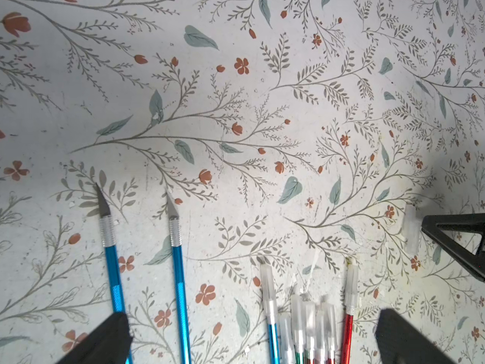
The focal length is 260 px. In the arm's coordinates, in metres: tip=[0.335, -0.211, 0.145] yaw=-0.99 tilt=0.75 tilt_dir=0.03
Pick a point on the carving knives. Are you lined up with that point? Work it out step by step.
Carving knives: pixel (181, 297)
Going straight down, the gripper lands at: (184, 268)
Error right in the picture ≈ -0.002 m
Error up in the picture ≈ -0.021 m
Picture right, in the arm's axes = (cos(yaw), sin(yaw)) = (cos(-0.99), sin(-0.99)) = (0.549, -0.836)
Picture up, in the arm's axes = (-sin(yaw), cos(yaw)) = (0.836, 0.549)
Move = error right × picture right + error up × picture up = -0.002 × (0.549, -0.836) + (-0.021) × (0.836, 0.549) = (-0.019, -0.010) m
New position = tip + move = (0.335, -0.211) + (-0.019, -0.010) = (0.316, -0.221) m
Distance to move = √((-0.019)² + (-0.010)²) = 0.021 m
Lined up (within 0.02 m)? 0.021 ≥ 0.02, so no
